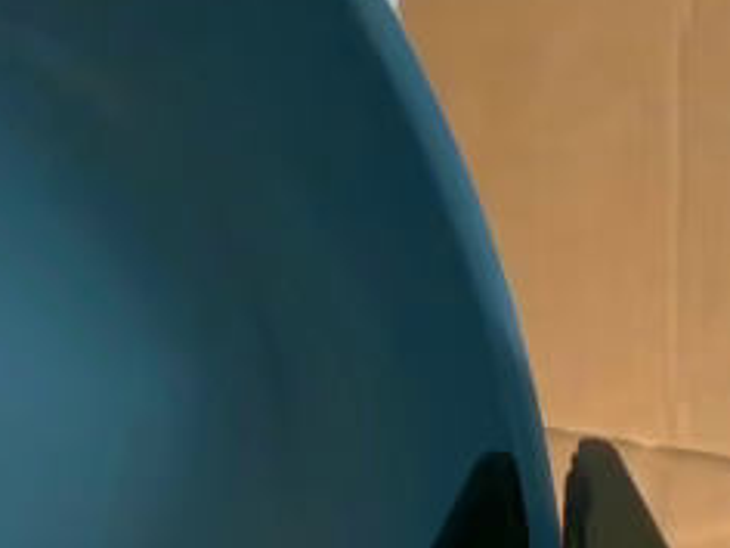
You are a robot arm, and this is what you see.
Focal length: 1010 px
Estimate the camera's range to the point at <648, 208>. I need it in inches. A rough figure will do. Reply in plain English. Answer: The z-distance from the camera to the point at <648, 208> is 19 in.
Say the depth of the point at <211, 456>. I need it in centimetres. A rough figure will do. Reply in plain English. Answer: The point at <211, 456> appears at a camera distance of 15 cm.
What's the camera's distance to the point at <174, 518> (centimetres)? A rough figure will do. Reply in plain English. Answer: In camera coordinates, the point at <174, 518> has a depth of 15 cm.
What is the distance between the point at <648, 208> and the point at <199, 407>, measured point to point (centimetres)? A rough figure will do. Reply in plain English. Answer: The vector from the point at <648, 208> to the point at <199, 407> has a length of 37 cm.
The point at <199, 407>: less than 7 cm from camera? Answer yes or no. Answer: No.
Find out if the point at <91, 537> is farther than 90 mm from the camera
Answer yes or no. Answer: Yes.
